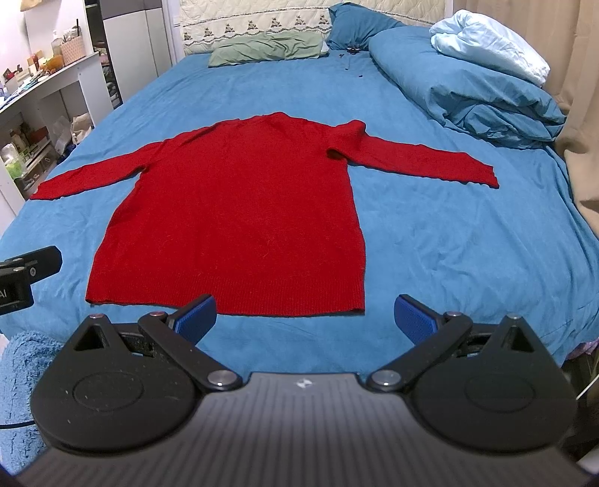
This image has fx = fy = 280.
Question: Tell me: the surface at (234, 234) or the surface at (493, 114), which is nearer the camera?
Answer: the surface at (234, 234)

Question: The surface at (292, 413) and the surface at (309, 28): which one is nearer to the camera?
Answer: the surface at (292, 413)

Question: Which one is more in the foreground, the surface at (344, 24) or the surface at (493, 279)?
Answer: the surface at (493, 279)

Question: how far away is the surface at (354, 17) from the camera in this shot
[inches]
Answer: around 50.6 inches

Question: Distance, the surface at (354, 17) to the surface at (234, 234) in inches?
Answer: around 65.4 inches

